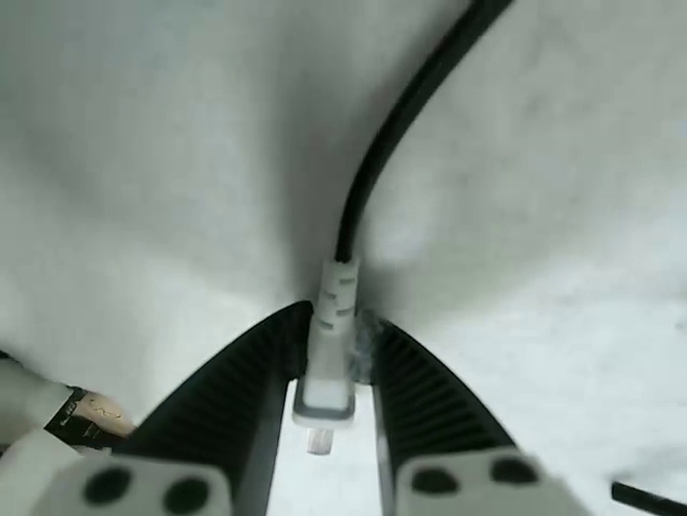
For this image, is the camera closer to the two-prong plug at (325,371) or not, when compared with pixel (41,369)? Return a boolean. true
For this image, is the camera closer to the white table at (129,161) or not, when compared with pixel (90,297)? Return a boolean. true
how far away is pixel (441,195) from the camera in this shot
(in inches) 3.9 in
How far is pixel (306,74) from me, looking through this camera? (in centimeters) 9.1 cm
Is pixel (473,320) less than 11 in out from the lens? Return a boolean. true
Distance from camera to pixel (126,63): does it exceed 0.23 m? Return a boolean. false
